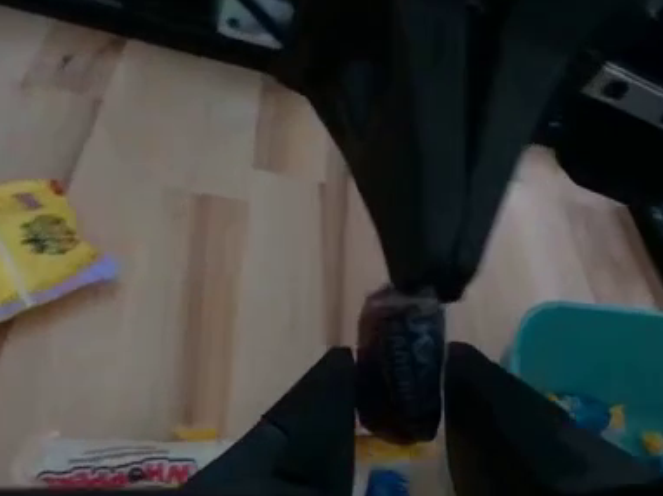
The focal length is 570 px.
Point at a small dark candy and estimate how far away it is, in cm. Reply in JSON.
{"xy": [401, 326], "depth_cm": 10.1}
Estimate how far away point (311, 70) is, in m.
0.140
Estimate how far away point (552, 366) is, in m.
0.263
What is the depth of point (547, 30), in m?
0.116
